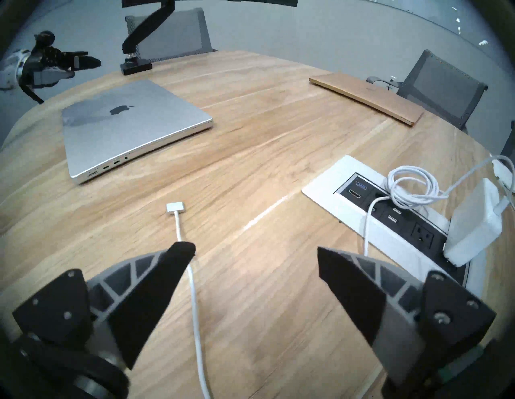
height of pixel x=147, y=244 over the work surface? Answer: 0.0 cm
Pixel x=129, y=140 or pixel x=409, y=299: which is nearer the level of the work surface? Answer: pixel x=129, y=140
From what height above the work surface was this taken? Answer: 16.7 cm
